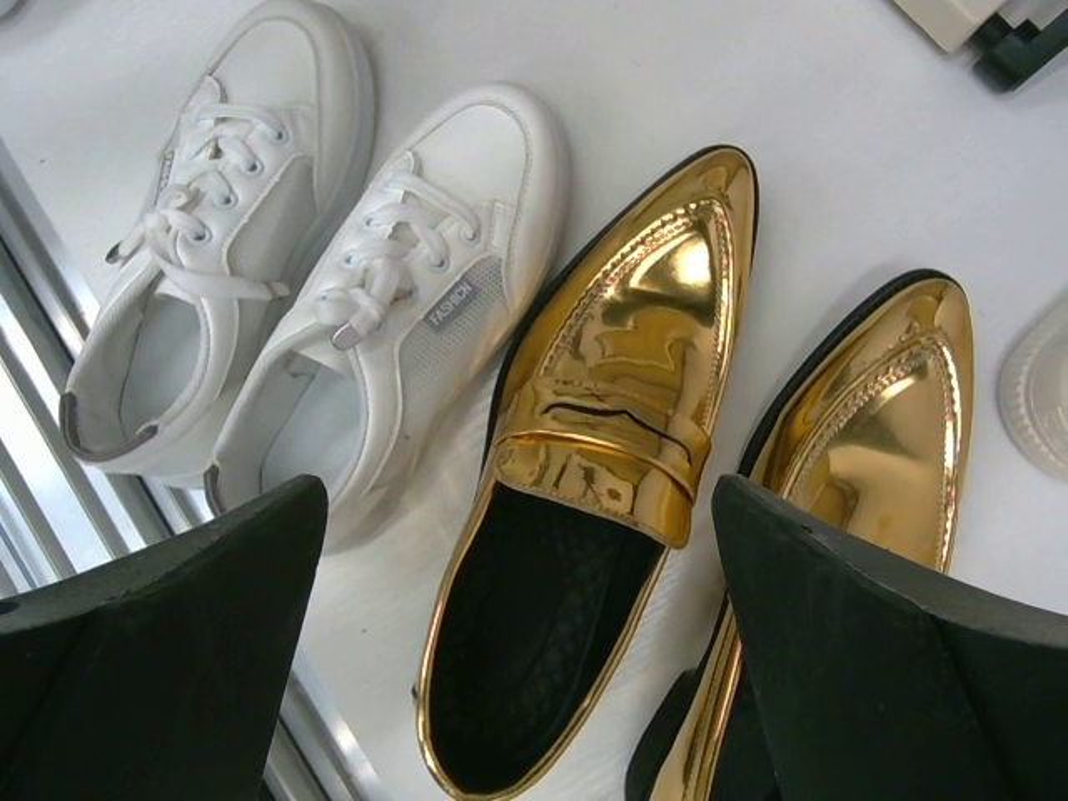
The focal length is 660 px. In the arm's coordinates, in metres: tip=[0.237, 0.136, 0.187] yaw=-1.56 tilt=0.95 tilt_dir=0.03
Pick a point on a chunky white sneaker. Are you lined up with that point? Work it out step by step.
Chunky white sneaker: pixel (436, 266)
Going straight down, the gripper lands at: (528, 481)
Offset right in the picture ≈ -0.040 m
Offset up in the picture ≈ 0.089 m
Picture right, in the arm's axes = (cos(yaw), sin(yaw)) = (cos(-1.56), sin(-1.56)) = (0.011, -1.000)
Picture up, in the arm's axes = (-sin(yaw), cos(yaw)) = (1.000, 0.011)
Move = offset right × picture right + offset up × picture up = -0.040 × (0.011, -1.000) + 0.089 × (1.000, 0.011) = (0.089, 0.041) m
Goal = tip + move = (0.237, 0.136) + (0.089, 0.041) = (0.326, 0.177) m
Distance to move = √(0.089² + 0.041²) = 0.098 m
Lined up (within 0.02 m)? 0.098 ≥ 0.02, so no
